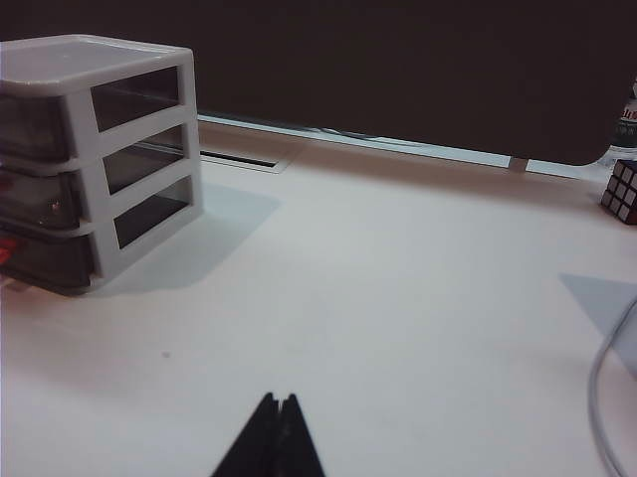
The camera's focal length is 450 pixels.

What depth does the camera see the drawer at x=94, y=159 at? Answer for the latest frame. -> Approximately 31.6 cm.
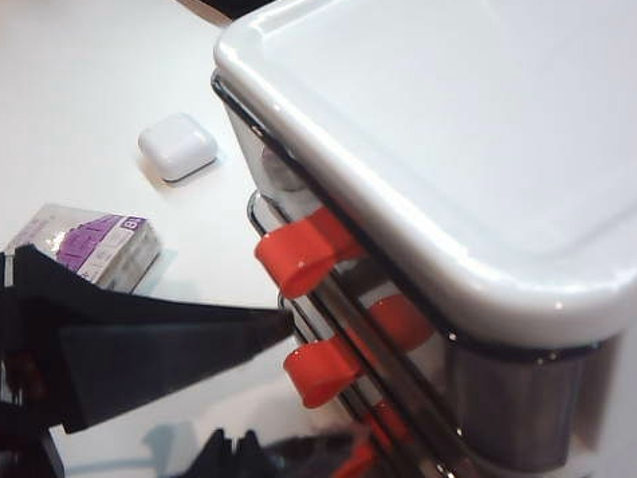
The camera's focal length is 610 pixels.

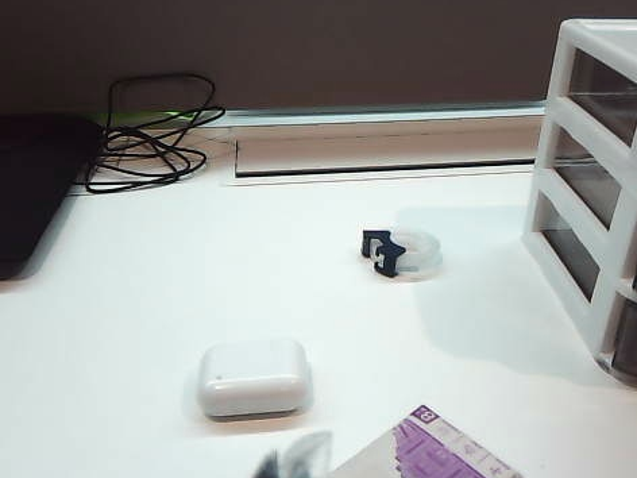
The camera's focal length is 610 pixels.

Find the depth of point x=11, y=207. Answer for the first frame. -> Approximately 31.7 cm.
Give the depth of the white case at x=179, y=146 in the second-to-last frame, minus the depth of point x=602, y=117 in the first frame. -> -17.1 cm.
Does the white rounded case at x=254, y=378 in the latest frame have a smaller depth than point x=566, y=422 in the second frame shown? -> No.
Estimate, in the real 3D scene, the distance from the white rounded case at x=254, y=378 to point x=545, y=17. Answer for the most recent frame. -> Approximately 50.0 cm.
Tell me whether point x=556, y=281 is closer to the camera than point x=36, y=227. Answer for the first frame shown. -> No.
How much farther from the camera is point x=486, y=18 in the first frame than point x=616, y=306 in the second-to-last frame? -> 44.0 cm.
